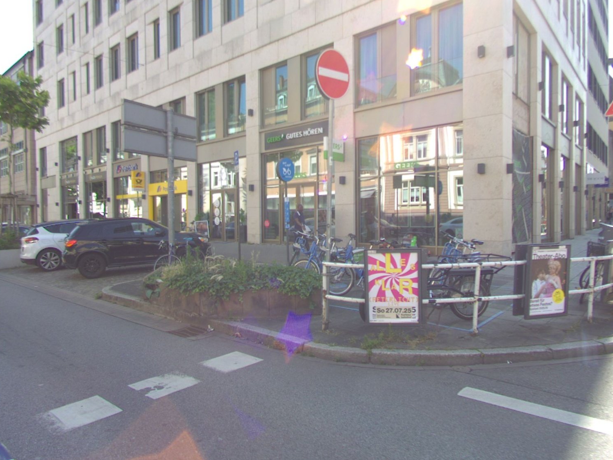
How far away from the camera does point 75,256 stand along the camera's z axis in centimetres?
1100

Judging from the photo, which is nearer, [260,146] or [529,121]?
[529,121]

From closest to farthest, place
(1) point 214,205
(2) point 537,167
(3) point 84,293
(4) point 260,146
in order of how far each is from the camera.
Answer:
(3) point 84,293 → (2) point 537,167 → (4) point 260,146 → (1) point 214,205

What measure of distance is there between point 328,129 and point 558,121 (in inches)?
678

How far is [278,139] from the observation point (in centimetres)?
1718

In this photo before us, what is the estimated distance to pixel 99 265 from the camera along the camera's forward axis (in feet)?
37.5

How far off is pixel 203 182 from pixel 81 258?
418 inches

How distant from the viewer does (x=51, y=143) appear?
3490cm

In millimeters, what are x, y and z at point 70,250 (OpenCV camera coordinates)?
(-6523, 555, 11147)

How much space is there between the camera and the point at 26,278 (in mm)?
12131

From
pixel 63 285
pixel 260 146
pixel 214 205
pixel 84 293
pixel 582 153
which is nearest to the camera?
pixel 84 293

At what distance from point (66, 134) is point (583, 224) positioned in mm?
37388

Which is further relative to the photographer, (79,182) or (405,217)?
(405,217)

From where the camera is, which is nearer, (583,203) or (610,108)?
(610,108)

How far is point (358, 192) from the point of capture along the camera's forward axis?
49.2 ft

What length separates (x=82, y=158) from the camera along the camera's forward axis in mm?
30775

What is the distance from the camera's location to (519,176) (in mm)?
13747

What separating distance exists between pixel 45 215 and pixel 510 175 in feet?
127

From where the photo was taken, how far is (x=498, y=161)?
38.4 ft

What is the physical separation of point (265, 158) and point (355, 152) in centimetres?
503

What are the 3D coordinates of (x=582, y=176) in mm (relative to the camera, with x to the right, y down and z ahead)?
(16256, -3047, 24439)

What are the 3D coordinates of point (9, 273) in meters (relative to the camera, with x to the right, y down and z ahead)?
(-10.07, 1.44, 13.63)

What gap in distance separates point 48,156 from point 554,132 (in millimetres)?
38081
